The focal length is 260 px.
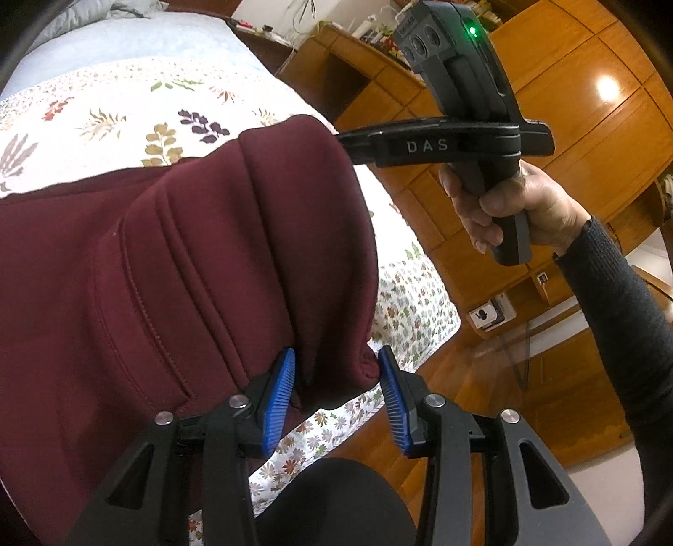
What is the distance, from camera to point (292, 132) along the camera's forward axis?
10.9cm

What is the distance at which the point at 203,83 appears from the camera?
1.092ft

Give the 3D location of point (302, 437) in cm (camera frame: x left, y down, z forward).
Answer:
(2.8, 12.4, 18.2)

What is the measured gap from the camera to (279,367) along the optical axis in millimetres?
108

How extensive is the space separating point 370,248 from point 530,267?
4.453 feet

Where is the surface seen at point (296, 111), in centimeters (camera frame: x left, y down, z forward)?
(8.7, -37.3, 46.0)

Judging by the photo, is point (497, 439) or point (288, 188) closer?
point (497, 439)

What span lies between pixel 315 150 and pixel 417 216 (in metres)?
1.465

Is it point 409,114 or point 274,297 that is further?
point 409,114

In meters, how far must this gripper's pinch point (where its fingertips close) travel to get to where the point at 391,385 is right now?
0.040

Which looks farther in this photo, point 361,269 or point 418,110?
point 418,110

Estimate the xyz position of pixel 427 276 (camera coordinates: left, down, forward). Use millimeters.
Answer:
(-159, -13, 435)

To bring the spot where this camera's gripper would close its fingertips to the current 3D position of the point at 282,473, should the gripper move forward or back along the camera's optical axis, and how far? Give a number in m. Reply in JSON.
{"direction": "forward", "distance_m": 0.028}

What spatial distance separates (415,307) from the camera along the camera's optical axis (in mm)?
369

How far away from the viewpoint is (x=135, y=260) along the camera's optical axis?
108 millimetres

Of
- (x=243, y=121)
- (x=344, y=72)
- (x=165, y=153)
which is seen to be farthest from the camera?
(x=344, y=72)

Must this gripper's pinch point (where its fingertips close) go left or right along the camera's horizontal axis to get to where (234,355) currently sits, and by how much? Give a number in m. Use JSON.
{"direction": "left", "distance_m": 0.052}

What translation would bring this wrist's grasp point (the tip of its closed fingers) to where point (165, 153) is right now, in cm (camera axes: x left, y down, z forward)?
(20.2, -19.0, 9.6)

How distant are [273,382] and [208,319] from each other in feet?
0.161

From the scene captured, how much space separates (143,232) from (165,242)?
17 millimetres

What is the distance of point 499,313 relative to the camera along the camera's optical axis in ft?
4.593

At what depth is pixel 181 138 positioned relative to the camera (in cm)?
25.0

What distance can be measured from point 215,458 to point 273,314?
0.082 m

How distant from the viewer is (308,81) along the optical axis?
164.4cm

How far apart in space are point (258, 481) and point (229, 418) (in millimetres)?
126

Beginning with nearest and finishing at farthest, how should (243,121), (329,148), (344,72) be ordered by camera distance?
(329,148) → (243,121) → (344,72)

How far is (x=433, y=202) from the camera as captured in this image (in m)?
1.346
